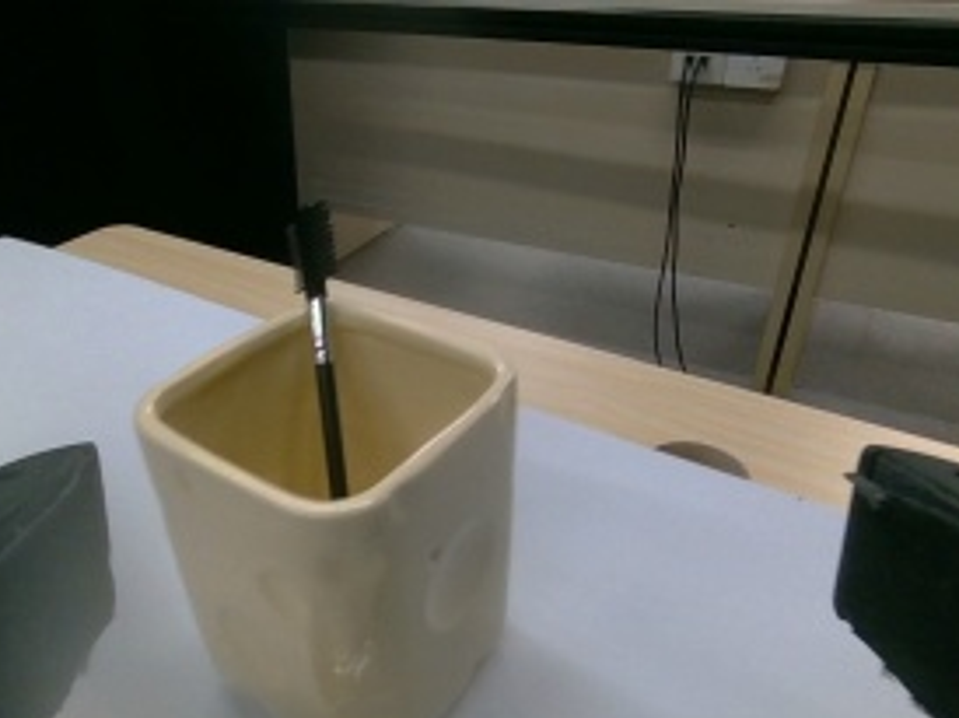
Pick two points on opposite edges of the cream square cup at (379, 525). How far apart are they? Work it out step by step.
True span ≈ 9.5 cm
Edge pixels: (188, 584), (509, 486)
Apparent span = √((509 - 188)² + (584 - 486)²) = 336 px
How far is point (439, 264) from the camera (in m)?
1.74
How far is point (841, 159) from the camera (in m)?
1.19
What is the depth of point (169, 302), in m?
0.49
